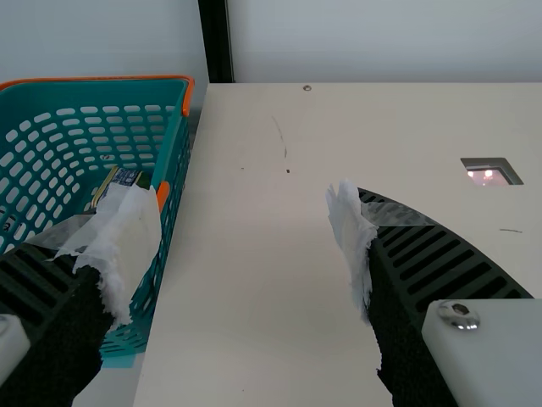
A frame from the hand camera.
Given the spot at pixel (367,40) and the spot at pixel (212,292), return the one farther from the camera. The spot at pixel (367,40)
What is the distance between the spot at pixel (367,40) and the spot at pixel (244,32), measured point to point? Approx. 0.215 m
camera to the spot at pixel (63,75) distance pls Approx. 0.607 m
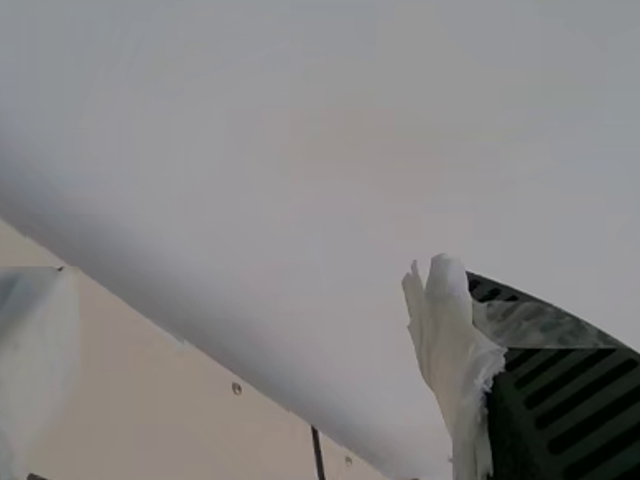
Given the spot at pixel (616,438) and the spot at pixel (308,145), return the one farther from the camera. The spot at pixel (308,145)
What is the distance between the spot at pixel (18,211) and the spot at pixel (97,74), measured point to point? Approx. 0.160 m
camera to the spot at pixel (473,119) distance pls Approx. 0.569 m
